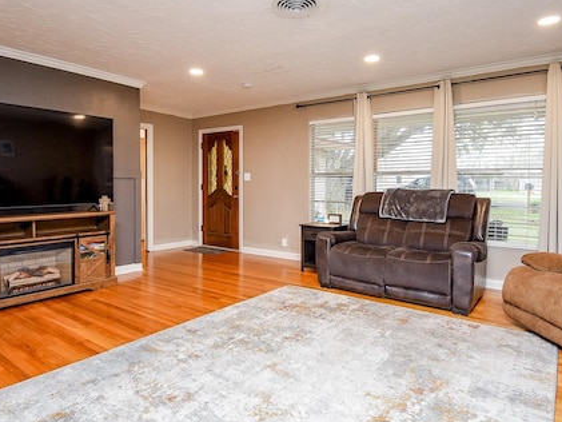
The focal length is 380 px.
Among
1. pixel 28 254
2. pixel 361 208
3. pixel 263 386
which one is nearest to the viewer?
pixel 263 386

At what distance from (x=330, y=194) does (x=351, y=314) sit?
8.34ft

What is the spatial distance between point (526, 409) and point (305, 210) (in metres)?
4.06

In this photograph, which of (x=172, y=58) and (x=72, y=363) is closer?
(x=72, y=363)

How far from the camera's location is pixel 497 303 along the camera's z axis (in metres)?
3.70

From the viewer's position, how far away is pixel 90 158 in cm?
411

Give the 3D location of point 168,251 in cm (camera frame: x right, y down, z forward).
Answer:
(-190, 68, 642)

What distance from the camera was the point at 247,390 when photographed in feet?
6.79

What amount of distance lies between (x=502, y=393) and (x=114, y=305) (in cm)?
314

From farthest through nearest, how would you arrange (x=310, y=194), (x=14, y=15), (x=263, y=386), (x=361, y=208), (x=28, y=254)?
1. (x=310, y=194)
2. (x=361, y=208)
3. (x=28, y=254)
4. (x=14, y=15)
5. (x=263, y=386)

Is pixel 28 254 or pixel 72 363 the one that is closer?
pixel 72 363

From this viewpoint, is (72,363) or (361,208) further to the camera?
(361,208)

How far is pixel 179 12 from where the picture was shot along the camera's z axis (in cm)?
282

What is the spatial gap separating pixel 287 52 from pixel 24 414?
135 inches

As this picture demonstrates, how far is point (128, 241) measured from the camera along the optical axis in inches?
191

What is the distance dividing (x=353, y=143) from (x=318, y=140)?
0.58 m

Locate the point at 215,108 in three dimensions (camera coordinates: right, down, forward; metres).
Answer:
(-1.12, -1.76, 6.40)

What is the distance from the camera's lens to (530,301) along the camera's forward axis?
2.81 meters

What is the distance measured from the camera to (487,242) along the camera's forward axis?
4314 millimetres

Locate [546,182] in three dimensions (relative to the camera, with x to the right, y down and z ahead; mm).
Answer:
(2688, -297, 3842)

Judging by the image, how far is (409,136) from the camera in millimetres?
4768

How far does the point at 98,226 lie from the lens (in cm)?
431

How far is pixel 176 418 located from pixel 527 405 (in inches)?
68.8
